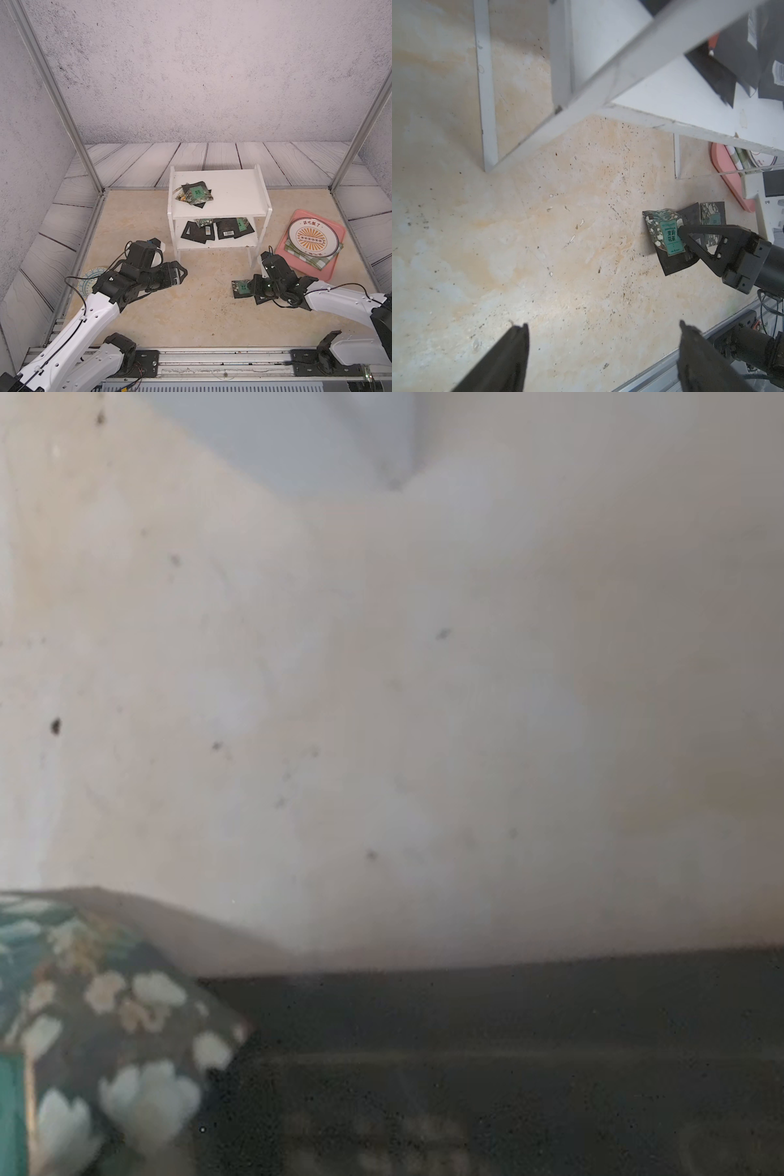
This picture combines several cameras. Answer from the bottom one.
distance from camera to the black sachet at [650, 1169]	4 in.
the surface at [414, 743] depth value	4 in.
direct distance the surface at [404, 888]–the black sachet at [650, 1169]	1 in.
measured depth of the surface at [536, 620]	4 in.
